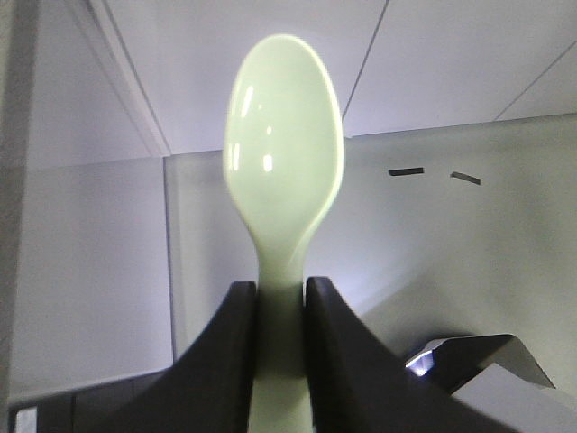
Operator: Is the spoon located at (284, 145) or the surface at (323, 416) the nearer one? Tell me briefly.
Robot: The surface at (323, 416) is closer to the camera.
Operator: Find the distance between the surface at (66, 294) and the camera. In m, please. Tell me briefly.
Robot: The depth is 1.043 m.
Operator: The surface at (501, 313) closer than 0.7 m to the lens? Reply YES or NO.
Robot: NO.
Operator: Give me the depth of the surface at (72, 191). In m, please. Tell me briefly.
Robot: Estimated at 1.123 m.
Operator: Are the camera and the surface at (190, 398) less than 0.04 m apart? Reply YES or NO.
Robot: NO.
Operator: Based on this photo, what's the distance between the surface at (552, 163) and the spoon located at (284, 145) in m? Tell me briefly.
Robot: Somewhere around 1.483 m.
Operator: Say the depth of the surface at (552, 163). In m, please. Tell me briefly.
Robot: Depth: 1.345 m.
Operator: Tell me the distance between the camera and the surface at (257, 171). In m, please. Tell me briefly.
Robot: Roughly 0.118 m.
